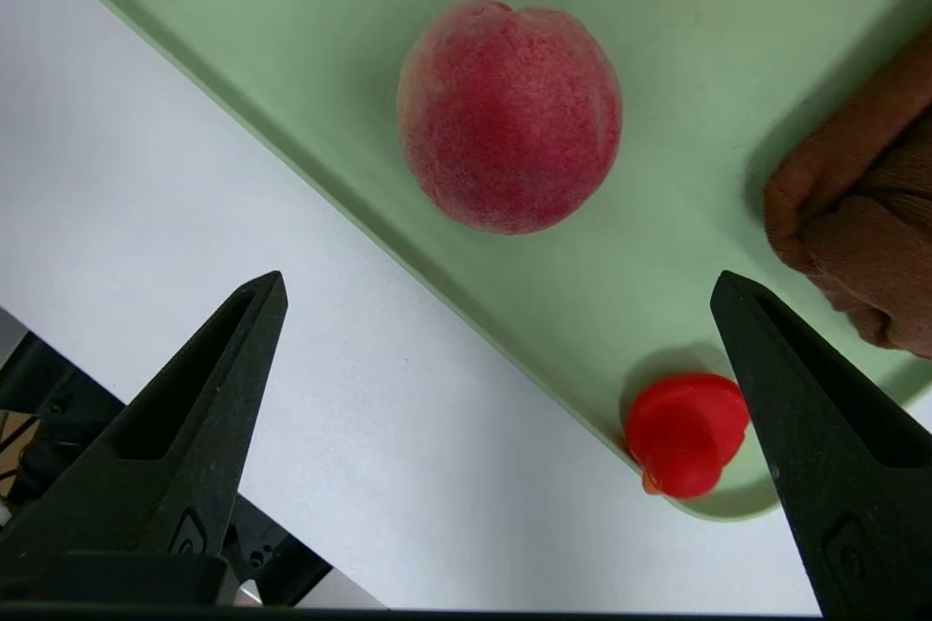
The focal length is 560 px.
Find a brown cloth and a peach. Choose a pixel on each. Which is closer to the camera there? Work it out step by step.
Brown cloth: at (879, 195), depth ≈ 17.6 cm
Peach: at (507, 84), depth ≈ 14.4 cm
Compare the depths: 14.4 < 17.6
Closer to the camera: peach
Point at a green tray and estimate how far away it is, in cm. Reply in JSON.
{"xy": [584, 294], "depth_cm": 23.1}
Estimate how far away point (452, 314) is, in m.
0.239
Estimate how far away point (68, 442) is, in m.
0.403
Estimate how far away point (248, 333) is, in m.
0.095
